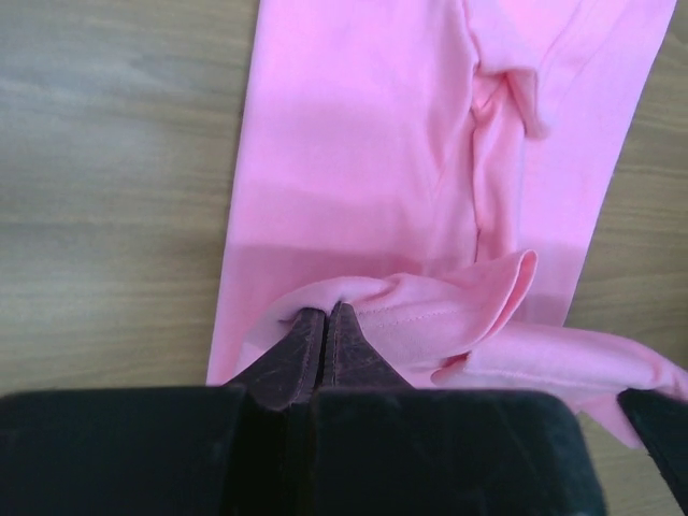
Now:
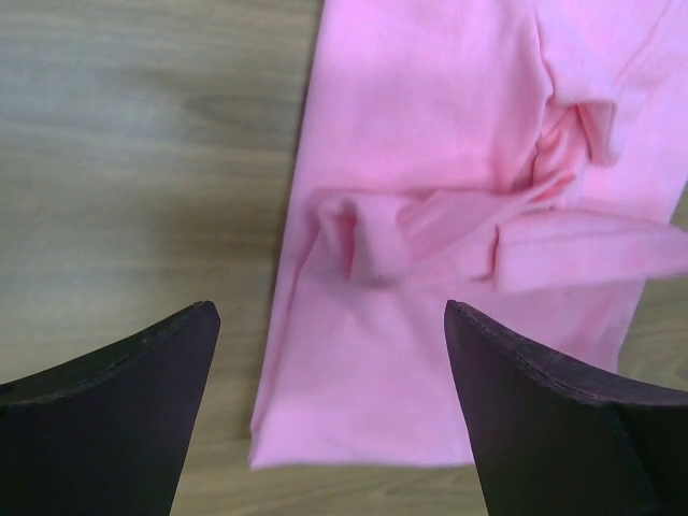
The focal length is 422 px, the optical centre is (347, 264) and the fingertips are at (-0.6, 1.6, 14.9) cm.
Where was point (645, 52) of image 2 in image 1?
[569, 32]
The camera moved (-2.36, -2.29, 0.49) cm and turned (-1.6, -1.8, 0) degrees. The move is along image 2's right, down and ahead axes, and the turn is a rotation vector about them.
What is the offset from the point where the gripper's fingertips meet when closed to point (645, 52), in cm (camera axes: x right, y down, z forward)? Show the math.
Same point in image 1: (569, 32)
Lens distortion: small
Without the rotation = (569, 32) rotated by (1.6, 1.8, 0) degrees = (590, 12)
Shift in x = 590 − 645 = -55 px
Pixels from centre = 590 − 347 = 243 px
Depth = (focal length × move right − pixels from centre × move ahead) ÷ shift = (422 × (-2.36) − 243 × 0.49) ÷ (-55) = (-995.92 − 119.07) ÷ (-55) = -1114.99 ÷ (-55) = 20.3 cm
Right of the camera ≈ 14.5 cm
Down from the camera ≈ -10.3 cm
Offset = (right, down, depth) − fingertips = (14.5, -10.3, 20.3) − (-0.6, 1.6, 14.9) = (15.1, -11.9, 5.4) cm
Between the fingers? no
